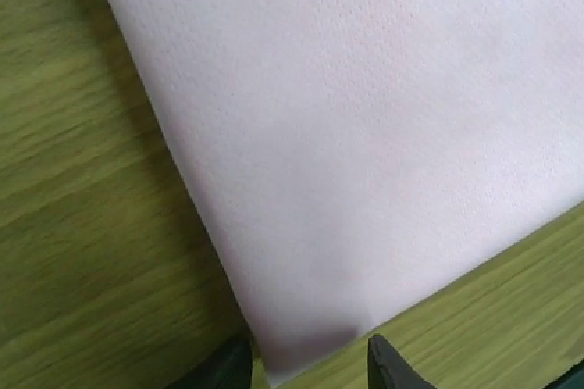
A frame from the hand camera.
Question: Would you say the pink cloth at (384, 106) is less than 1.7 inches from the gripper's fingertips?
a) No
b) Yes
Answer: a

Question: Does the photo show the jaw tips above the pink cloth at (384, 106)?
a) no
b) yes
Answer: a

